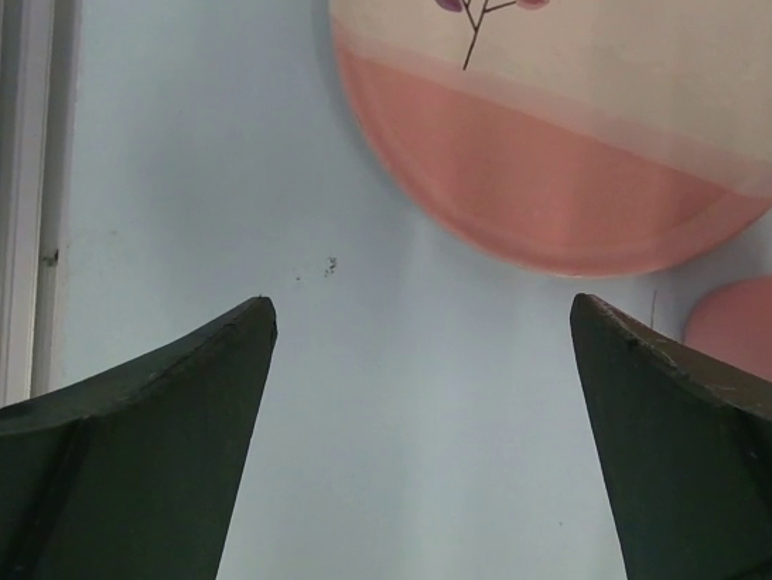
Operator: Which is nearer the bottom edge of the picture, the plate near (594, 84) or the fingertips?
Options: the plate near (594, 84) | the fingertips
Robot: the fingertips
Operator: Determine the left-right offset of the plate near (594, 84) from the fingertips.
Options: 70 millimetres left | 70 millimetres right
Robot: 70 millimetres right
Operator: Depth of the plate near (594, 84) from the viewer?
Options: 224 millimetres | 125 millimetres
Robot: 224 millimetres
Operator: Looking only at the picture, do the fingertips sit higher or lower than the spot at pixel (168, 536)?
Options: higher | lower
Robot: higher
